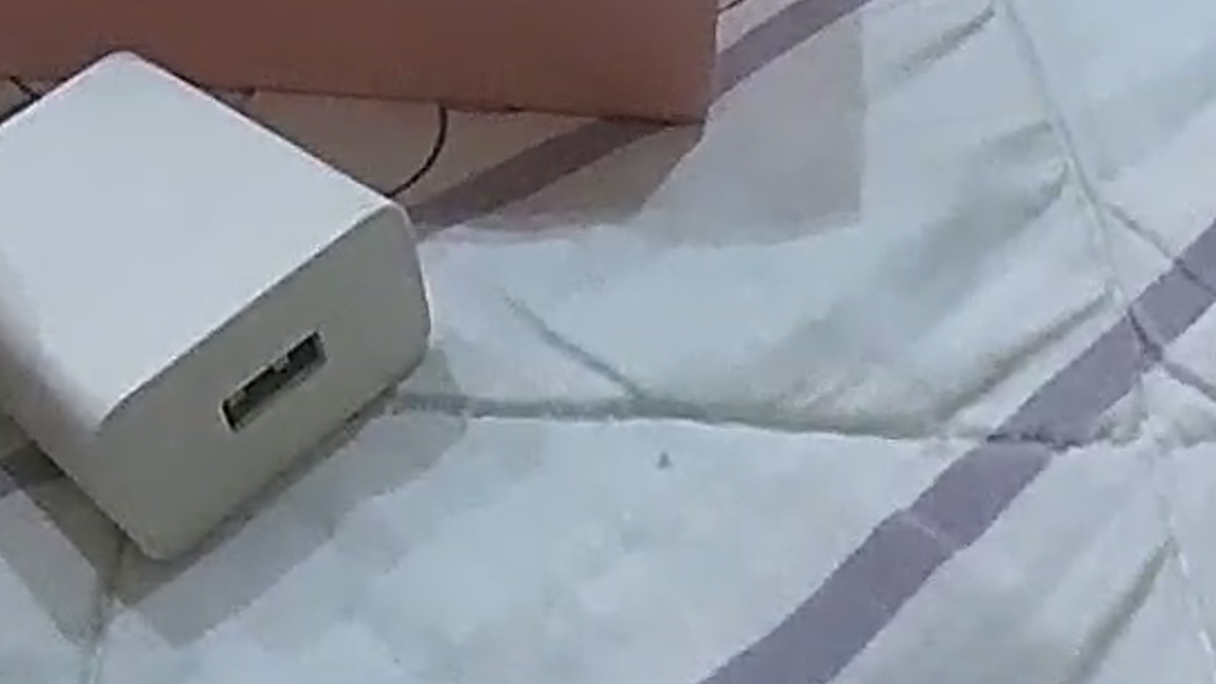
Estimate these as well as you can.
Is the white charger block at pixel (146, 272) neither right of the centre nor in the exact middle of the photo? yes
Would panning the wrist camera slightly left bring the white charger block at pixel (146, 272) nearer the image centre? yes
